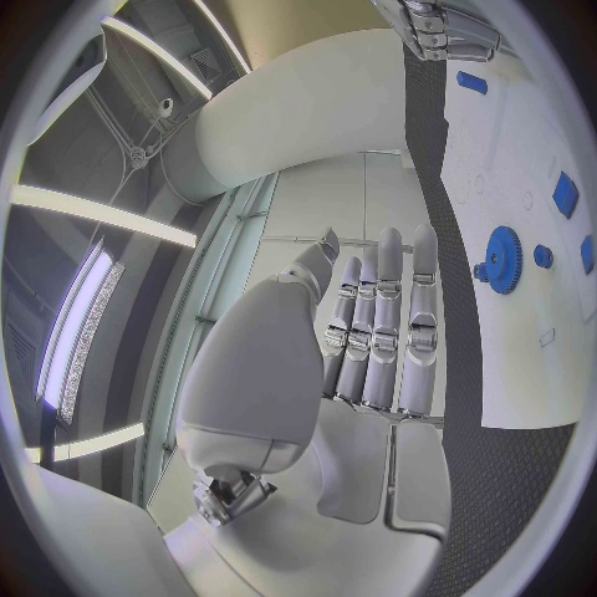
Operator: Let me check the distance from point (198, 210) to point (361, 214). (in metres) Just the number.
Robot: 1.95
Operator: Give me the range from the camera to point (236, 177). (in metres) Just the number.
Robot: 1.55
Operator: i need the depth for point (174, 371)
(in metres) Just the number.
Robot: 1.27
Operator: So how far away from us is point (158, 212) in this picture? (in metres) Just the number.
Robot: 1.29
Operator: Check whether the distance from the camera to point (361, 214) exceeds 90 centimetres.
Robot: yep
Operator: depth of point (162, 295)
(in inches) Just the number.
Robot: 52
